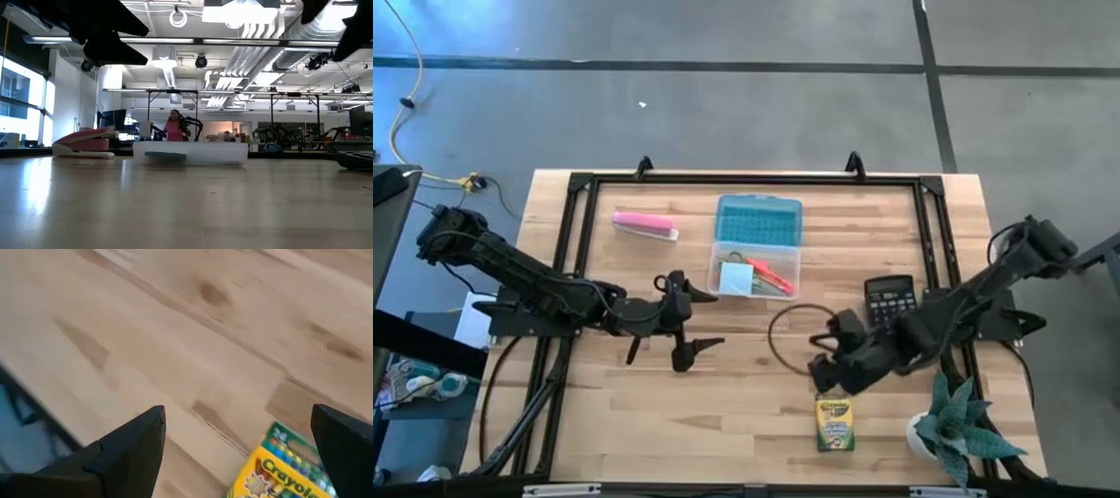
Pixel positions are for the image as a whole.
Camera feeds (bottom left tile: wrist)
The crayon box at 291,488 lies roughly 14.4 centimetres from the fingertips.
